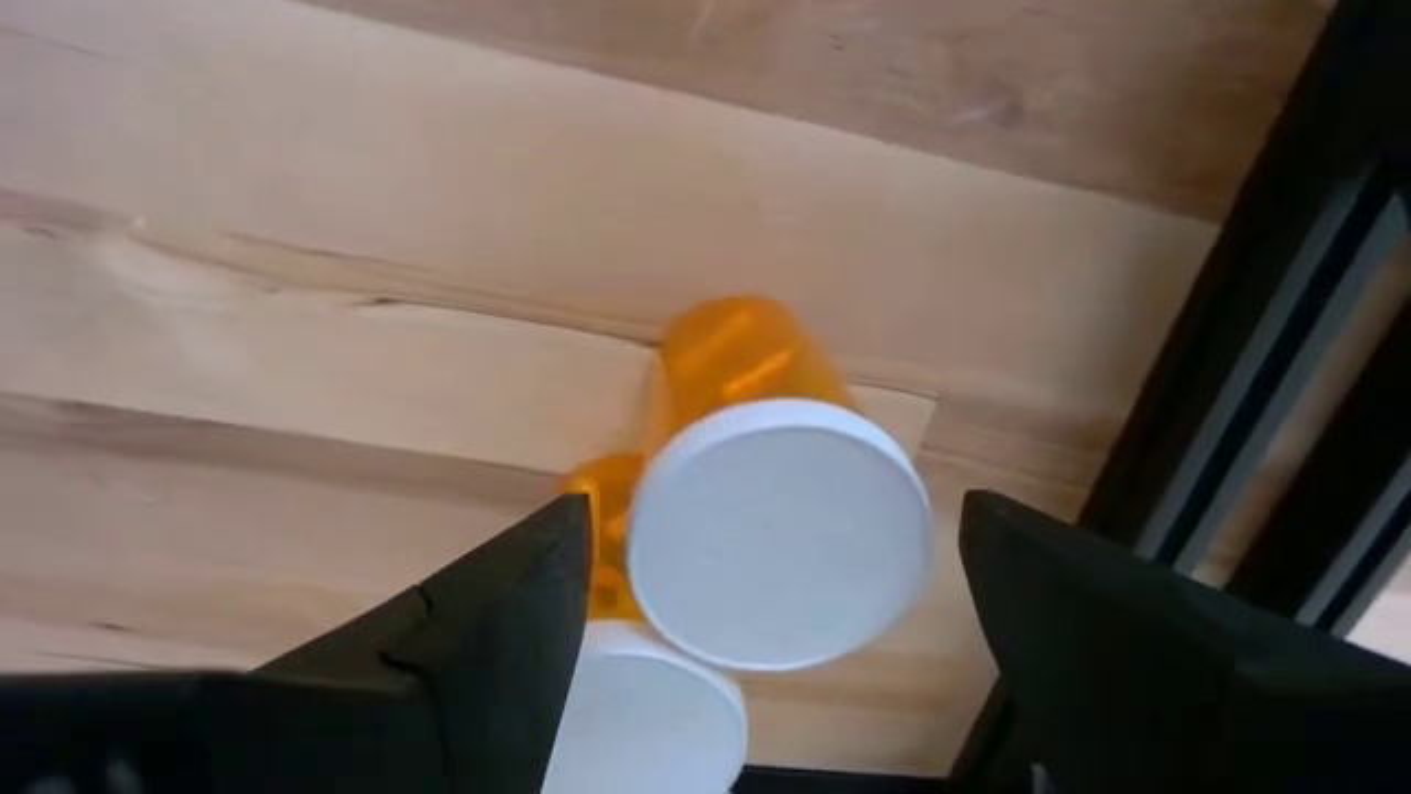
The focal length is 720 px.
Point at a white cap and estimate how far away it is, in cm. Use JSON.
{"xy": [781, 539], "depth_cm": 10.5}
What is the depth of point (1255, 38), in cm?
13.8
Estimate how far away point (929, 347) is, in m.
0.162
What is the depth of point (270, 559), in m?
0.174
